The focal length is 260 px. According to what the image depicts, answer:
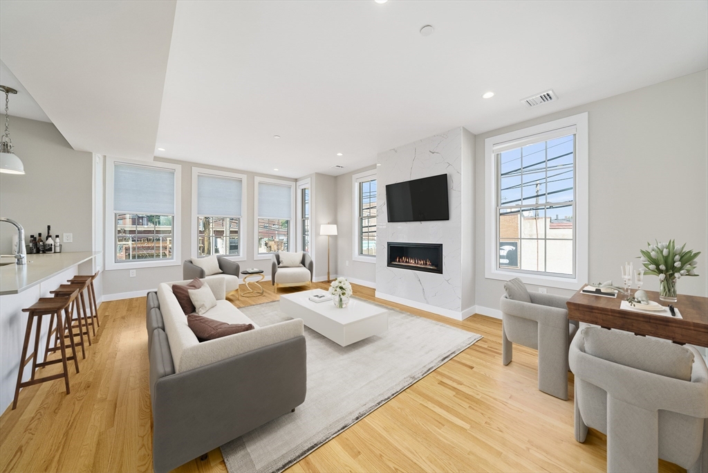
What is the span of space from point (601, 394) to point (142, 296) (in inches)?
261

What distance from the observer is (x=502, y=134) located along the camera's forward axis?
3.82 meters

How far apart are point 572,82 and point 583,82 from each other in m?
0.14

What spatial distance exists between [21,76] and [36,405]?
2.47 meters

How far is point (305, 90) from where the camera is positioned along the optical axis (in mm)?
2771

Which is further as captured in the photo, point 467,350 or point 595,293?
point 467,350

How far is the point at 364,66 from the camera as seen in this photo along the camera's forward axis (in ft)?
7.83

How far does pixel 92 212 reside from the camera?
388 centimetres

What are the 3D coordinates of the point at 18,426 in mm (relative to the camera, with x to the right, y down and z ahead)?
(-2239, 1263, 1718)

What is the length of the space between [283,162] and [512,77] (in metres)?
4.40

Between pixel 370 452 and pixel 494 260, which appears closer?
pixel 370 452

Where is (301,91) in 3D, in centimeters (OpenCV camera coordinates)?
(-58, -157, 280)

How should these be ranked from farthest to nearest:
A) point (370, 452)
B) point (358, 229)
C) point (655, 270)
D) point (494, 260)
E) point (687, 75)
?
point (358, 229) → point (494, 260) → point (687, 75) → point (655, 270) → point (370, 452)

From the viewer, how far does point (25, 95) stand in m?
2.83

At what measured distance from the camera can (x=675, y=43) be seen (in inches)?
83.7

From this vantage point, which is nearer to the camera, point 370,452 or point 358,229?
point 370,452

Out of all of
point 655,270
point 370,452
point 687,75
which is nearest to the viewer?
point 370,452

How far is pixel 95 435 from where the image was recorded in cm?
165

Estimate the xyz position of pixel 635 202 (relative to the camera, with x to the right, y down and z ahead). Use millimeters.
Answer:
(3088, -372, 2830)

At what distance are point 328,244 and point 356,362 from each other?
13.3 feet

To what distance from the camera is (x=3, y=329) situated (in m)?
1.87

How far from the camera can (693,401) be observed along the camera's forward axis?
1120 millimetres

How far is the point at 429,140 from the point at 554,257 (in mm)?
2481
